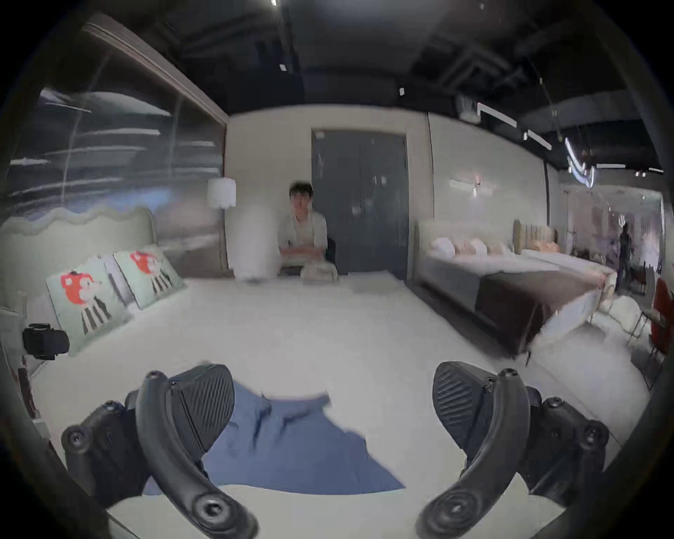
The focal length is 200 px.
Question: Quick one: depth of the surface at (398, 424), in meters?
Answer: 0.30 m

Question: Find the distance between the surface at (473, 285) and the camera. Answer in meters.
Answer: 1.55 m

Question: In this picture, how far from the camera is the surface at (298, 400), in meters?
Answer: 0.36 m

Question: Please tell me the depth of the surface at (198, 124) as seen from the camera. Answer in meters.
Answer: 1.64 m

